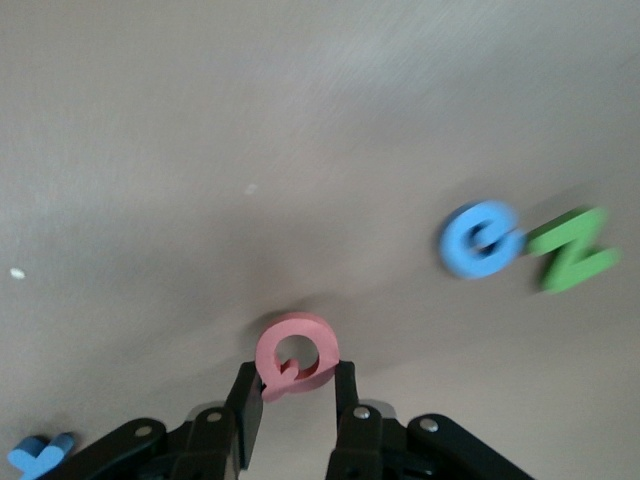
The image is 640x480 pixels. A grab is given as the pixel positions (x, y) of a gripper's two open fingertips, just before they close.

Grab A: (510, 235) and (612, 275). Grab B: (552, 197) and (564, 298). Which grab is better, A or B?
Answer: B

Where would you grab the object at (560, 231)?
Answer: [[538, 181], [597, 305]]

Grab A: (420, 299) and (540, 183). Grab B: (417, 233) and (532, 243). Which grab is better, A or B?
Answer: A

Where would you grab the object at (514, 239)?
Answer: [[448, 292], [505, 181]]

